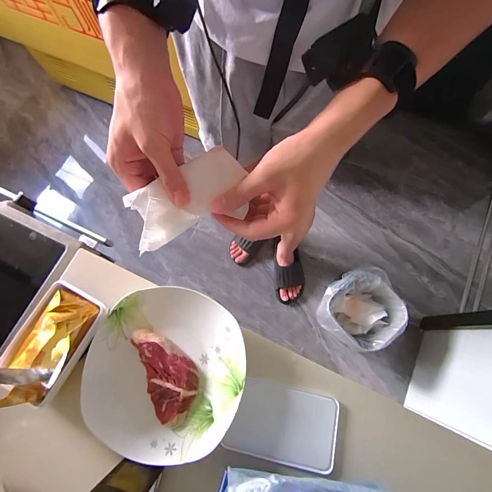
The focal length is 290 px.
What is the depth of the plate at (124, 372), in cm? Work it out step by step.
Edges: (162, 285), (162, 467)
Real span ≈ 22.4 cm
Span in the image = 467 − 285 = 182 px
Depth = focal length × real span / span in the image = 290 × 22.4 / 182 = 35.7 cm
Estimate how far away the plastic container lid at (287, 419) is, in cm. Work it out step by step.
Edges: (224, 436), (333, 467)
Real span ≈ 13.9 cm
Span in the image = √((333 − 224)² + (467 − 436)²) = 113 px
Depth = focal length × real span / span in the image = 290 × 13.9 / 113 = 35.7 cm
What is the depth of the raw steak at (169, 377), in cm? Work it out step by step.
Edges: (143, 329), (174, 424)
Real span ≈ 12.6 cm
Span in the image = √((174 − 143)² + (424 − 329)²) = 100 px
Depth = focal length × real span / span in the image = 290 × 12.6 / 100 = 36.5 cm
